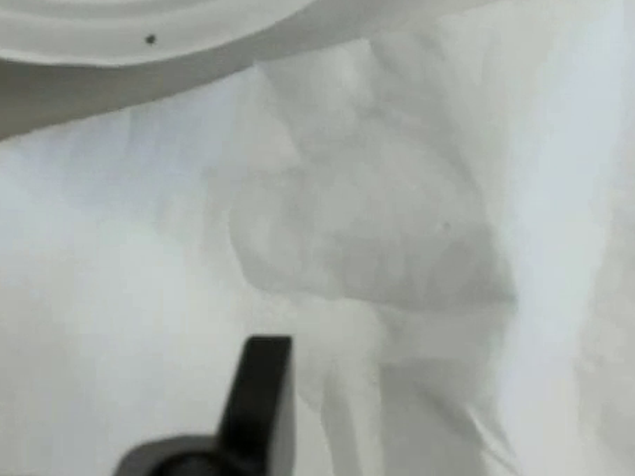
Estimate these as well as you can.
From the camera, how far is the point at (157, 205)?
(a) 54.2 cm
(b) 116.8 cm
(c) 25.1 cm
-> c
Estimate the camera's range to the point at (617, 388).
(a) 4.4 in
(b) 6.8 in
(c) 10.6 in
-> c
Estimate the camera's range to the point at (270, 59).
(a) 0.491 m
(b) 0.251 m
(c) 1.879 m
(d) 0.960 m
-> b
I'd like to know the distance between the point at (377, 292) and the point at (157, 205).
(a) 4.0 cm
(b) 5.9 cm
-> b
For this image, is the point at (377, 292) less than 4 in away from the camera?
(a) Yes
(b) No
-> b
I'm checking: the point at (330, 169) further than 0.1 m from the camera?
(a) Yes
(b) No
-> a
